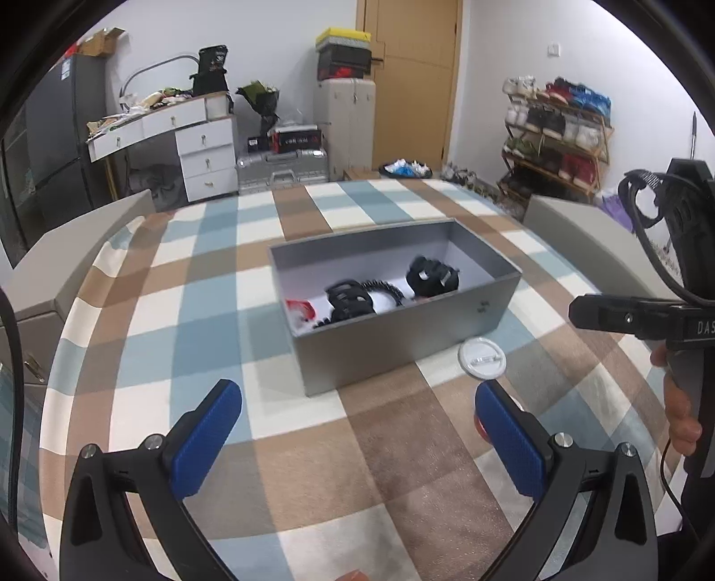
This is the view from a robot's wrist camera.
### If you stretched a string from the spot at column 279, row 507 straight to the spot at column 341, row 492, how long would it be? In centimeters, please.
3.7 cm

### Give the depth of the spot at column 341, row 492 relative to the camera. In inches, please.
5.1 in

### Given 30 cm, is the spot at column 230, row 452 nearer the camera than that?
yes

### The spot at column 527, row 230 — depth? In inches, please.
15.8 in

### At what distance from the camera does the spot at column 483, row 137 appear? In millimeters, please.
1675 mm

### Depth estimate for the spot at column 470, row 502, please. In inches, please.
4.8 in

